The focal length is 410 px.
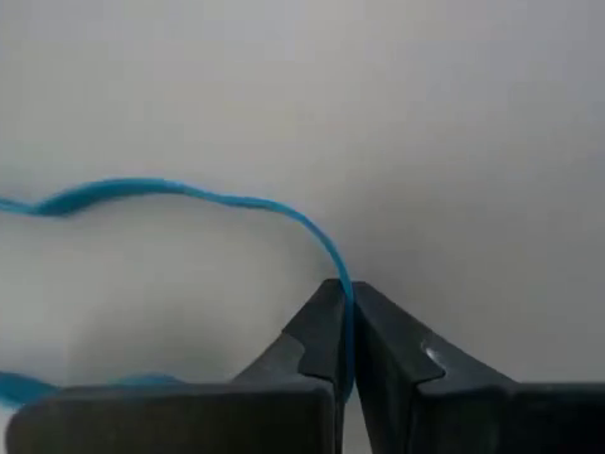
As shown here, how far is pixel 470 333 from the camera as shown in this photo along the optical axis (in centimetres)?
10.9

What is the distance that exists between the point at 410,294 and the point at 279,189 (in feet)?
0.152

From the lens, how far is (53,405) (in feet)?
0.118

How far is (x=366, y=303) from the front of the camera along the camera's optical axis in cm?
9.0

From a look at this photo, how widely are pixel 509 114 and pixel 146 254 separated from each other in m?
0.109

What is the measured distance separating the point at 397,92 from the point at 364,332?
0.227ft

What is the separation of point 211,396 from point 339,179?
0.086 meters

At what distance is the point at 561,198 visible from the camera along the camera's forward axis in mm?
111

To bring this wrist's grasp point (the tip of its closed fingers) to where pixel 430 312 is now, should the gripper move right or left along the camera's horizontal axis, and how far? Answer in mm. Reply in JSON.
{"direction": "right", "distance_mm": 23}

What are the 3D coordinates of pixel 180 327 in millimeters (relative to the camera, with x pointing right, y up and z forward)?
(-34, -28, 113)

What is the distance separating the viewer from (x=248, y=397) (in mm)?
35

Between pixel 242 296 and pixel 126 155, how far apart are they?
0.052m

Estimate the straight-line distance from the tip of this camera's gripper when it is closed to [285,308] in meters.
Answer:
0.017

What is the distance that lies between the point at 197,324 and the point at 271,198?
4.0 centimetres

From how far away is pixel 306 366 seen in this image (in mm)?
63

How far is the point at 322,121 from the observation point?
0.115m

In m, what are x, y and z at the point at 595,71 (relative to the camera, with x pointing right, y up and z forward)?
(0.083, 0.044, 0.113)

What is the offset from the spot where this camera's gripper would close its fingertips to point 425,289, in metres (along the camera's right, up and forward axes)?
(0.022, 0.003, 0.002)

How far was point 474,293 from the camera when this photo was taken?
11.0cm

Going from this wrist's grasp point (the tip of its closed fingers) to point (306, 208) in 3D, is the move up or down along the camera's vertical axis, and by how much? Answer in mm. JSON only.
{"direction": "up", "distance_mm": 25}

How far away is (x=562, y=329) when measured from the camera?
10.8cm

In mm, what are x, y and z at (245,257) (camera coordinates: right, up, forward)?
(-16, -9, 114)
